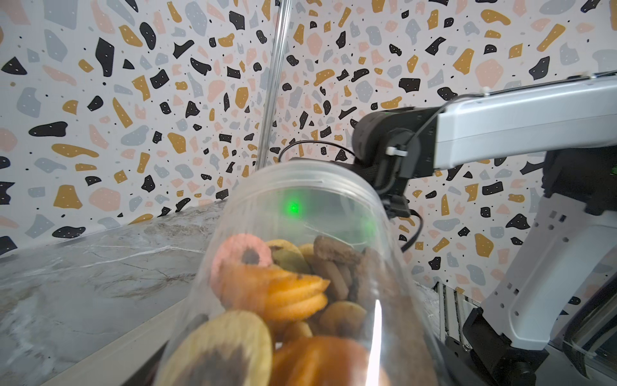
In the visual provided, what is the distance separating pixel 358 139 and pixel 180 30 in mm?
537

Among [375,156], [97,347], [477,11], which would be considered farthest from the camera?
[477,11]

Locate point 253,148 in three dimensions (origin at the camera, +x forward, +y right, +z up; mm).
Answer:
(829, -196, 187)

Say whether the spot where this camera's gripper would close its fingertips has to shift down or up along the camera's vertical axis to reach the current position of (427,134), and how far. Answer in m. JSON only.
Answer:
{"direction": "up", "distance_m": 0.105}

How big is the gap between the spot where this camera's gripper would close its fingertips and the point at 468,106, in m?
0.21

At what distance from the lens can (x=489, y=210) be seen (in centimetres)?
56.7

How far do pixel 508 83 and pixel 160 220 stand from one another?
0.91 m

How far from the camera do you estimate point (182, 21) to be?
496 millimetres

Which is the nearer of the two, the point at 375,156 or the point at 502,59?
the point at 375,156

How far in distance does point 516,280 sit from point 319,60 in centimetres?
71.1

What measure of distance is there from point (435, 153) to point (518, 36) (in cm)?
55.5

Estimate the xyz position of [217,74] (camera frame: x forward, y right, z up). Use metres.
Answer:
(0.609, -0.246, 0.333)

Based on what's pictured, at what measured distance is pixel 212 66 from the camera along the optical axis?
0.59 meters

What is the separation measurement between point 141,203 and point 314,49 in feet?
2.19

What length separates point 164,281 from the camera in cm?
41.3

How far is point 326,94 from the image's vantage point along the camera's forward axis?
71.4 cm

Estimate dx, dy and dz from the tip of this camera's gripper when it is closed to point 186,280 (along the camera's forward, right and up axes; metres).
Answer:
(0.333, -0.234, -0.097)

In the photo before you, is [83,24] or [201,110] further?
[201,110]

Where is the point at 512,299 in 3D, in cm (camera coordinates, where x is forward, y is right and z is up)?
(30.0, 28.9, -12.8)

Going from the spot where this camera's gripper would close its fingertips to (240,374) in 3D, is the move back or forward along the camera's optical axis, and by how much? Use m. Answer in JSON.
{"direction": "back", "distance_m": 0.051}

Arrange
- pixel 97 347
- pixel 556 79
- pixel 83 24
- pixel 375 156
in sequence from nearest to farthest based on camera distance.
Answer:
pixel 375 156 → pixel 97 347 → pixel 83 24 → pixel 556 79

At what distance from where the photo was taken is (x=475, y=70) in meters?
0.53

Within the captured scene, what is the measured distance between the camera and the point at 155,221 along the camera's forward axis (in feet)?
1.83

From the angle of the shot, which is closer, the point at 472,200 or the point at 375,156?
the point at 375,156

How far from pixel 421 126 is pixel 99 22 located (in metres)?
0.57

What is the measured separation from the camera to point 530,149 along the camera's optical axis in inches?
8.14

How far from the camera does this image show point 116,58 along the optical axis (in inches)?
16.82
